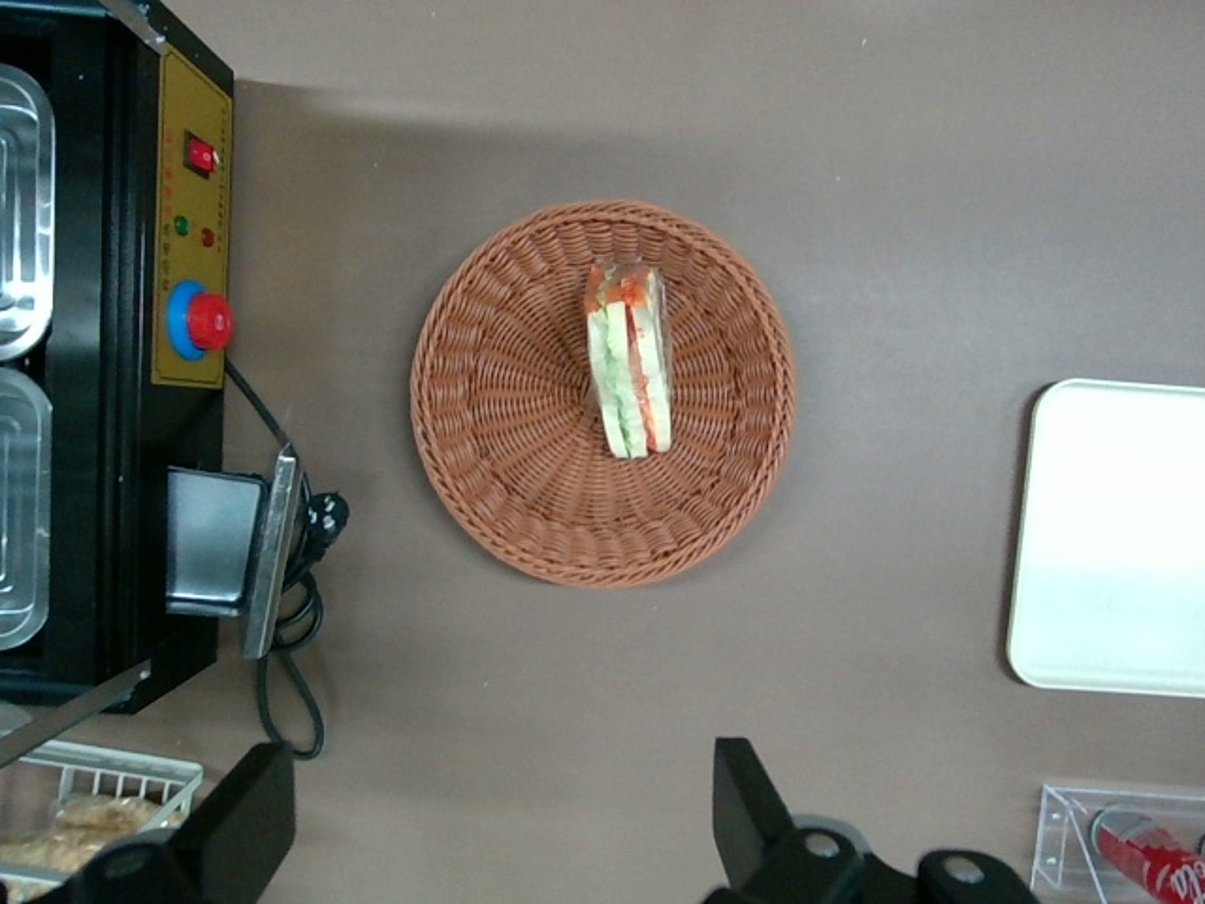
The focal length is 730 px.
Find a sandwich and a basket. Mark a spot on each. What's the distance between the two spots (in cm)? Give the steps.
Sandwich: at (626, 360), depth ≈ 49.7 cm
Basket: at (492, 377), depth ≈ 58.9 cm
Offset in the image plane ≈ 10.5 cm
Depth offset = 58.9 - 49.7 = 9.2 cm
Total distance = √(offset in the image plane² + depth offset²) = √(10.5² + 9.2²) = 14.0 cm
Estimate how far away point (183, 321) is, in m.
0.505
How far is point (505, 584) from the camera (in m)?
0.610
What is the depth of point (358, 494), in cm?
60.3
